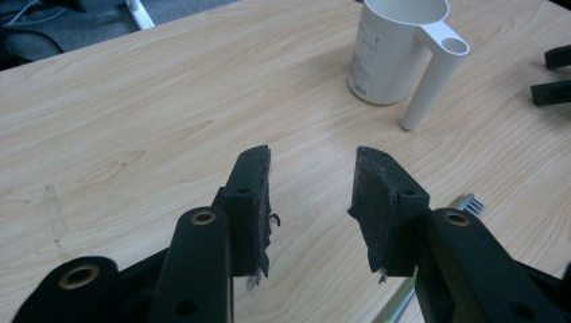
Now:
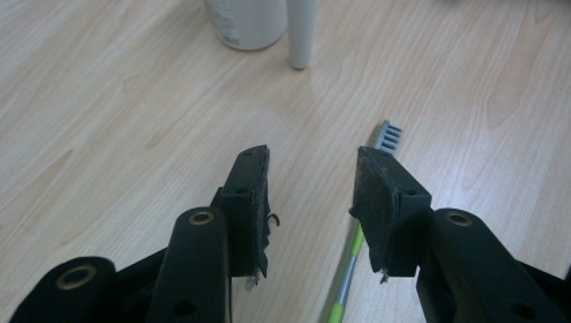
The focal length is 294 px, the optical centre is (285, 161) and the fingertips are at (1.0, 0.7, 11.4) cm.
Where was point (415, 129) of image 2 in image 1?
[495, 212]
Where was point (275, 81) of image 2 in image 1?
[383, 131]
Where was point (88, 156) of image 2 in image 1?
[222, 129]
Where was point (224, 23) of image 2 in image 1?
[362, 75]
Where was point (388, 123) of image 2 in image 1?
[473, 196]
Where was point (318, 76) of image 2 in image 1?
[420, 140]
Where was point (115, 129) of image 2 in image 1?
[249, 118]
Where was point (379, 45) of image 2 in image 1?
[479, 136]
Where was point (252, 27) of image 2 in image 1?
[382, 85]
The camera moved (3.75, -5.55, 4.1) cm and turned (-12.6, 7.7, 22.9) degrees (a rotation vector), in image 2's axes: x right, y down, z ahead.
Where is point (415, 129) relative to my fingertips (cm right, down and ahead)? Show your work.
In image 1: (495, 212)
Lens distortion: small
With the camera's turn undone = (495, 212) rotated by (12.6, -7.7, -22.9) degrees = (434, 75)
Shift in y = 75 - 129 = -54 px
Pixels from centre = 75 - 161 = -86 px
Depth = (focal length * move down - pixels from centre * move ahead) / shift = (294 * (-5.55) - (-86) * 4.1) / (-54) = (-1631.7 - (-352.6)) / (-54) = -1279.1 / (-54) = 23.7 cm
Right of the camera = (x - centre x) * depth / focal length = (415 - 285) * 23.7 / 294 = 10.5 cm
Down from the camera = (y - centre y) * depth / focal length = (129 - 161) * 23.7 / 294 = -2.6 cm
Offset = (right, down, depth) - fingertips = (10.5, -2.6, 23.7) - (1.0, 0.7, 11.4) = (9.5, -3.3, 12.3) cm
Between the fingers? no
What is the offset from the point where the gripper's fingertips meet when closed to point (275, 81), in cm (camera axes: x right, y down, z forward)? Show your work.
In image 1: (383, 131)
Lens distortion: small
With the camera's turn undone = (383, 131) rotated by (12.6, -7.7, -22.9) degrees = (313, 37)
Shift in y = 37 - 81 = -44 px
Pixels from centre = 37 - 161 = -124 px
Depth = (focal length * move down - pixels from centre * move ahead) / shift = (294 * (-5.55) - (-124) * 4.1) / (-44) = (-1631.7 - (-508.4)) / (-44) = -1123.3 / (-44) = 25.5 cm
Right of the camera = (x - centre x) * depth / focal length = (275 - 285) * 25.5 / 294 = -0.9 cm
Down from the camera = (y - centre y) * depth / focal length = (81 - 161) * 25.5 / 294 = -6.9 cm
Offset = (right, down, depth) - fingertips = (-0.9, -6.9, 25.5) - (1.0, 0.7, 11.4) = (-1.9, -7.6, 14.1) cm
Between the fingers? no
